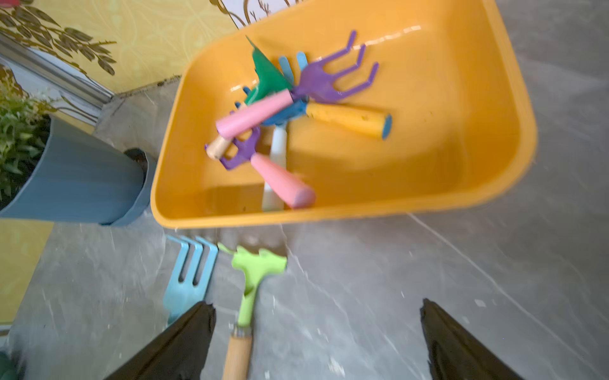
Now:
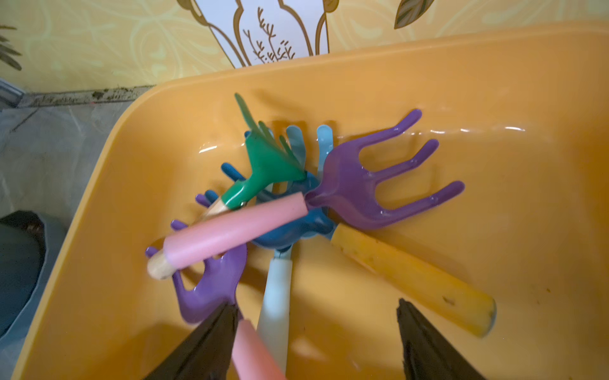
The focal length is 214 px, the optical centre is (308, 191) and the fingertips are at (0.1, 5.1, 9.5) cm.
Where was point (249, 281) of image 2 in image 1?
[262, 151]
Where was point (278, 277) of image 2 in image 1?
[278, 137]
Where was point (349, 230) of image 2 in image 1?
[316, 104]
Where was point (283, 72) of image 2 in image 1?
[271, 21]
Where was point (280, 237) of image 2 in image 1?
[278, 117]
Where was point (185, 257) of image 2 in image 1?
[229, 130]
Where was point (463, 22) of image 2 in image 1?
out of view
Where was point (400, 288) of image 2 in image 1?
[342, 124]
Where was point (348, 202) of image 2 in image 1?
[315, 90]
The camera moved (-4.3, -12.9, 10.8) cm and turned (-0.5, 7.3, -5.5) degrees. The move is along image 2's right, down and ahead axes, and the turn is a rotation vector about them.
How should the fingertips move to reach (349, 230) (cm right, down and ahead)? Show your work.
Same point in image 1: (316, 104)
Lens distortion: small, but non-square pixels can throw off triangulation
Depth ≈ 15.4 cm
Right of the camera ≈ 3.0 cm
Down from the camera ≈ 2.6 cm
Offset = (right, down, depth) - fingertips = (3.0, 2.6, 15.4) - (0.1, 5.1, 9.5) = (2.9, -2.5, 5.9) cm
Between the fingers? no
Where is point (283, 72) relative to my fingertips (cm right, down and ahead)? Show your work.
Same point in image 1: (271, 21)
Lens distortion: small, but non-square pixels can throw off triangulation
Depth ≈ 15.7 cm
Right of the camera ≈ -1.8 cm
Down from the camera ≈ -8.2 cm
Offset = (right, down, depth) - fingertips = (-1.8, -8.2, 15.7) - (0.1, 5.1, 9.5) = (-1.9, -13.3, 6.2) cm
Between the fingers? no
